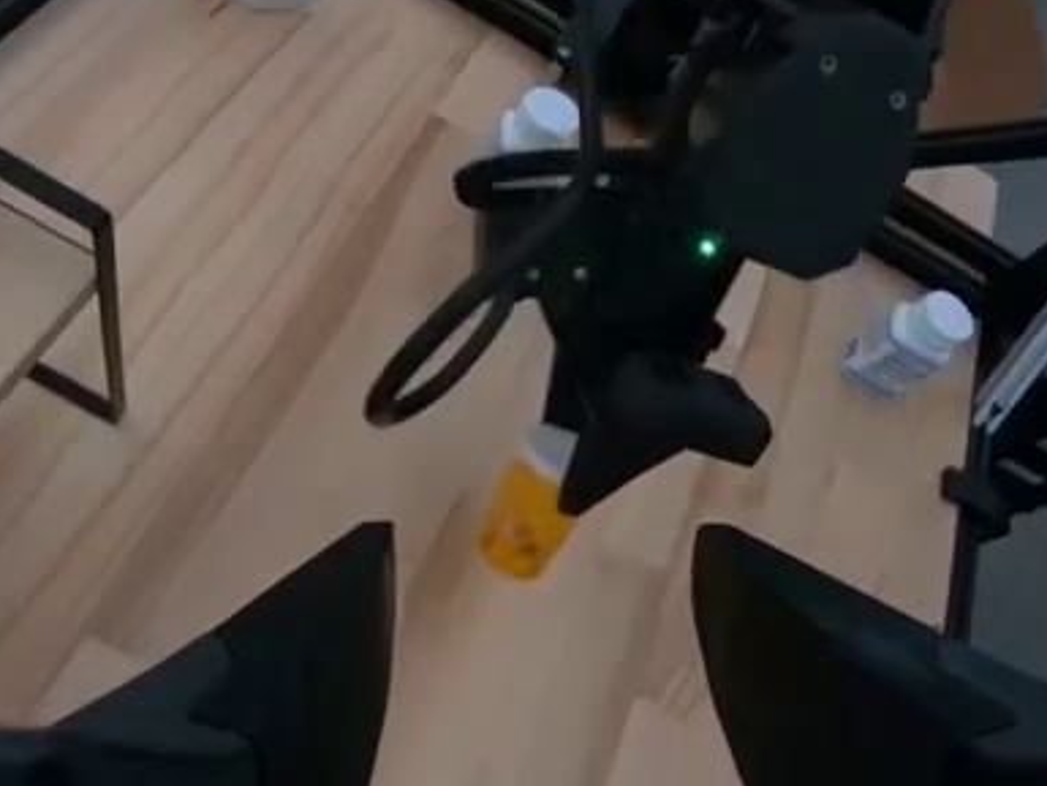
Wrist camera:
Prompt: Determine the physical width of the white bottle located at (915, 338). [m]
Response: 0.052

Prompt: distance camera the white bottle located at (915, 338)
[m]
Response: 0.605

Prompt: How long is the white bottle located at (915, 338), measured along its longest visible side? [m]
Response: 0.087

